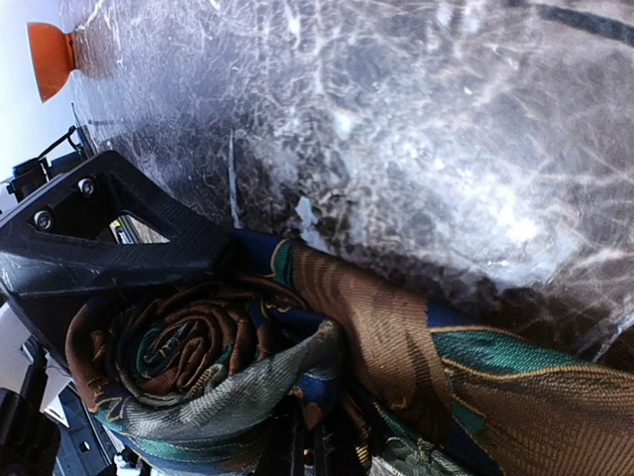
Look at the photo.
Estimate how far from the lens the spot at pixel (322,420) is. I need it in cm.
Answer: 7.4 centimetres.
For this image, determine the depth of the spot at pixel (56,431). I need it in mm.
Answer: 95 millimetres.
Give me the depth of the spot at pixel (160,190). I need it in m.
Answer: 0.107 metres.
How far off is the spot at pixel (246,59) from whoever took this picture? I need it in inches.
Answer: 2.7 inches.
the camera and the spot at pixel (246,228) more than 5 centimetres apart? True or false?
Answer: True.
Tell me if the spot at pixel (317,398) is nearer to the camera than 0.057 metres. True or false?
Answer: False.
